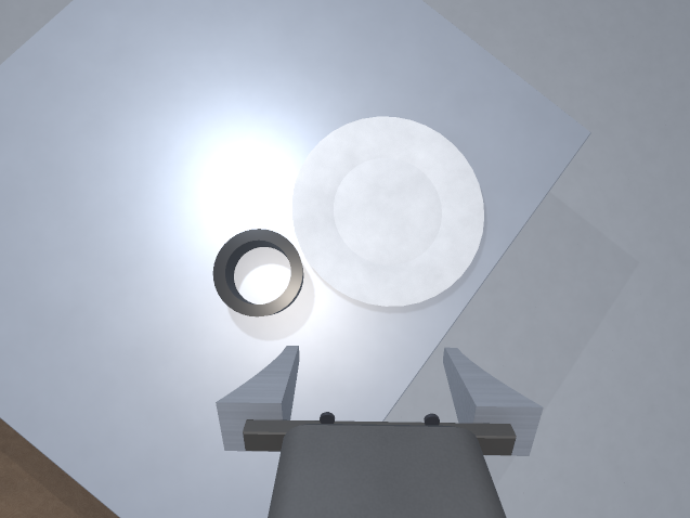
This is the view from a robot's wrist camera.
1. distance from camera to the plate near (388, 211) in centimeters? Leave out the unit.
49.8
2. If I'm looking through this camera, how far away is pixel (111, 218) in centimeters? Leave out the unit.
46.9
3. Estimate depth: pixel (479, 311). I need it in centimeters. Leave out the unit.
128.7
4. Which of the two, pixel (496, 251) or pixel (666, 139), is further from the camera?
pixel (666, 139)
